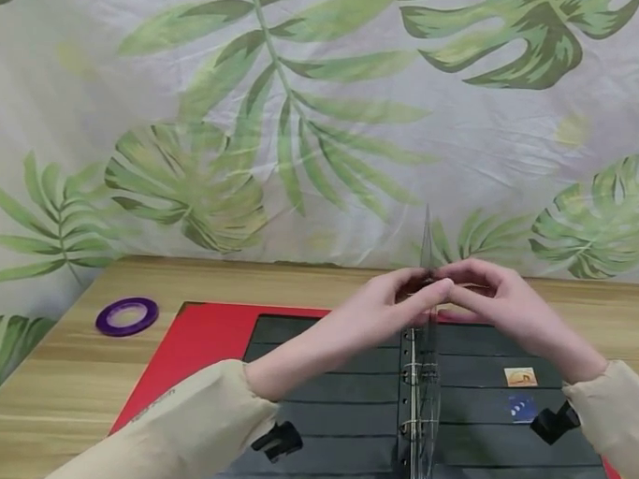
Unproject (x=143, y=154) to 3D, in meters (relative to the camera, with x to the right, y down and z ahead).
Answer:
(-0.222, -0.126, 0.686)

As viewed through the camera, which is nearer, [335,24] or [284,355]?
[284,355]

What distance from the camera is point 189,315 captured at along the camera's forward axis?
26.81 inches

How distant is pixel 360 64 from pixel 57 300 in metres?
0.573

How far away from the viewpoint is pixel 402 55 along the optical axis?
529mm

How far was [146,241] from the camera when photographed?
32.03 inches

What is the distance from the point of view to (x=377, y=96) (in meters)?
0.574

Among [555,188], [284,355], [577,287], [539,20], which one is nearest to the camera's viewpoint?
[284,355]

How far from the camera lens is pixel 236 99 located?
587 mm

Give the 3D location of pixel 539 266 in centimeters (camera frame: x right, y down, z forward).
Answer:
(35.7, 5.2, 68.8)

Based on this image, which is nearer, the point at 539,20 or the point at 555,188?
the point at 539,20

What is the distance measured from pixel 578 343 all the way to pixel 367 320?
17.9cm

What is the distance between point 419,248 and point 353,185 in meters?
0.159

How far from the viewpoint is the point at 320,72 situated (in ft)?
1.827

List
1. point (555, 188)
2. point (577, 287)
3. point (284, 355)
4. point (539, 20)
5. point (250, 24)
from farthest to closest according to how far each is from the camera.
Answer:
point (577, 287), point (555, 188), point (250, 24), point (539, 20), point (284, 355)

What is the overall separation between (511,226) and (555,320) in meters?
0.326

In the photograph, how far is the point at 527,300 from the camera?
378 mm

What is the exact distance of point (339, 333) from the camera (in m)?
0.351

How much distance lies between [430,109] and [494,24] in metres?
0.133

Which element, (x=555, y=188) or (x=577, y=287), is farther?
(x=577, y=287)

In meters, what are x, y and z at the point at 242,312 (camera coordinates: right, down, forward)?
(-0.099, 0.112, 0.681)

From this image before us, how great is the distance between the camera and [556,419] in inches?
14.66

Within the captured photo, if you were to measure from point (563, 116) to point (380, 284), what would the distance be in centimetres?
36.4
